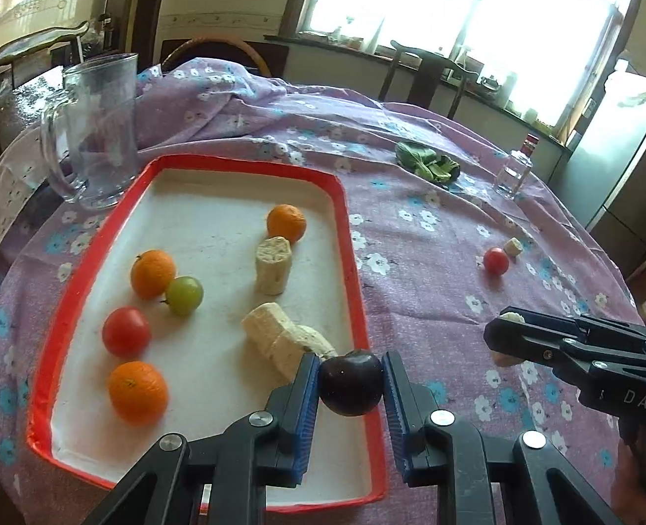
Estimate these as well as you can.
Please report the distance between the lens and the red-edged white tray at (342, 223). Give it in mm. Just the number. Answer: 281
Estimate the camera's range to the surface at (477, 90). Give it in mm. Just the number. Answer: 1363
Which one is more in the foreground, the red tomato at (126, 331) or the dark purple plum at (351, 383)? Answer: dark purple plum
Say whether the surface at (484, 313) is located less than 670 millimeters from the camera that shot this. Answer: yes
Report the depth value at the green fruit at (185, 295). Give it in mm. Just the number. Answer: 189
